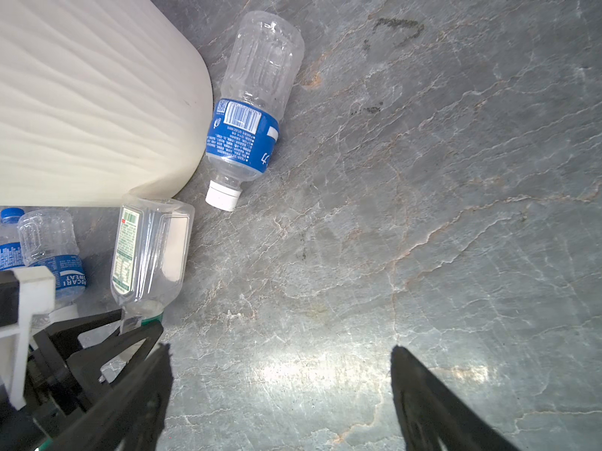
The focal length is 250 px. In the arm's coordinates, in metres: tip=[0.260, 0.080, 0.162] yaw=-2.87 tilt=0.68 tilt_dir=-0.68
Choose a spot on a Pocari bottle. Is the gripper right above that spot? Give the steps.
Pocari bottle: at (49, 248)
Where the gripper would land: (348, 287)
Gap right in the picture ≈ -0.413 m
Gap up in the picture ≈ 0.028 m
Picture right, in the arm's axes = (cos(yaw), sin(yaw)) = (cos(-2.87), sin(-2.87)) = (-0.963, -0.268)
Picture up, in the arm's axes = (-sin(yaw), cos(yaw)) = (0.268, -0.963)
Move = gap right × picture right + gap up × picture up = -0.413 × (-0.963, -0.268) + 0.028 × (0.268, -0.963) = (0.405, 0.084) m
Target = tip + move = (0.260, 0.080) + (0.405, 0.084) = (0.665, 0.164) m
Length of the move = √(0.405² + 0.084²) = 0.414 m
Lined up (within 0.02 m)? 0.414 ≥ 0.02, so no
